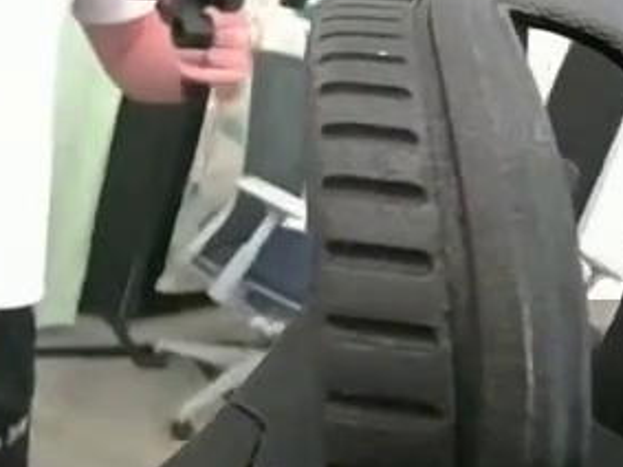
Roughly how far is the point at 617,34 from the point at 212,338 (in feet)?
8.96

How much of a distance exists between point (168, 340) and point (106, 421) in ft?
1.70

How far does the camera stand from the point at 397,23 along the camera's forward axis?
7.9 cm

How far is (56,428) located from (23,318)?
142.5 cm

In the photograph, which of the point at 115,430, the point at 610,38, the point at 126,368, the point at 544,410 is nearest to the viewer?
the point at 544,410

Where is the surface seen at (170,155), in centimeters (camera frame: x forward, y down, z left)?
(242.3, -26.5, 47.5)

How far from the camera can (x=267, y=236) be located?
2026 millimetres

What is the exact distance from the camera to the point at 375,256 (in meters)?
0.06

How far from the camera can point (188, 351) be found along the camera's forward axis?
8.425 feet

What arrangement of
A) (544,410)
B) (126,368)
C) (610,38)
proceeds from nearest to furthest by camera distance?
(544,410) < (610,38) < (126,368)

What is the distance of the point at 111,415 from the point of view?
219.9 centimetres

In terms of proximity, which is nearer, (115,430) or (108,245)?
(115,430)

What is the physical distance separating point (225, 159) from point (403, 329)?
7.336 feet

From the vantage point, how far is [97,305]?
8.581ft

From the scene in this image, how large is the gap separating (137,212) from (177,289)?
1.175ft

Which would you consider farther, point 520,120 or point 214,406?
point 214,406

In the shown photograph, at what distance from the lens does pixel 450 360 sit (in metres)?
0.06

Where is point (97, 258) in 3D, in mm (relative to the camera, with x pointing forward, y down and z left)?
(2533, 88, 751)

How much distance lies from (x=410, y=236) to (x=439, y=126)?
0.48 inches

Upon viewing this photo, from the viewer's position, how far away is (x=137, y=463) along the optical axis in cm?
201.6

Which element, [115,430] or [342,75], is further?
[115,430]

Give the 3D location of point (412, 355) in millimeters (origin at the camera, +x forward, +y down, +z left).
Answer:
(61, 10, -9)

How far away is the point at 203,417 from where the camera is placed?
2.33m
